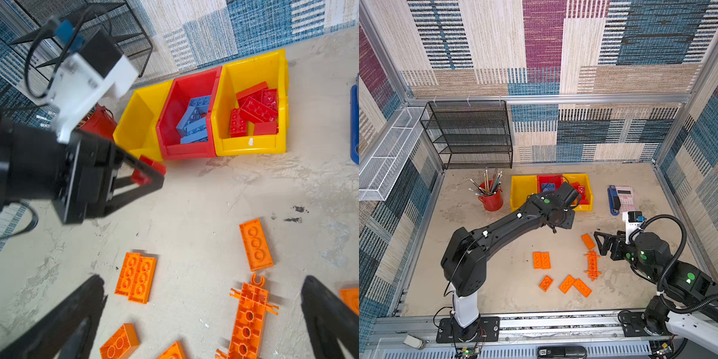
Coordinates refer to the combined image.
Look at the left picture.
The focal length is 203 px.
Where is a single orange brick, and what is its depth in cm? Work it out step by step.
Position in the image: (256, 244)
Opposite edges: (245, 248), (267, 242)
Span in pixels = √((267 − 245)² + (248 − 242)²) = 23 px
True span ≈ 3.3 cm
Depth = focal length × true span ÷ span in pixels = 203 × 3.3 ÷ 23 = 29.1 cm
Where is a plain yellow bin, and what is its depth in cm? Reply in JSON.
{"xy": [136, 124], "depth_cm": 50.8}
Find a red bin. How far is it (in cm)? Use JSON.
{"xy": [185, 150], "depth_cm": 39.8}
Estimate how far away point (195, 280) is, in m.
0.31
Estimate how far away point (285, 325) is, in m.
0.24
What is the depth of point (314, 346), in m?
0.09
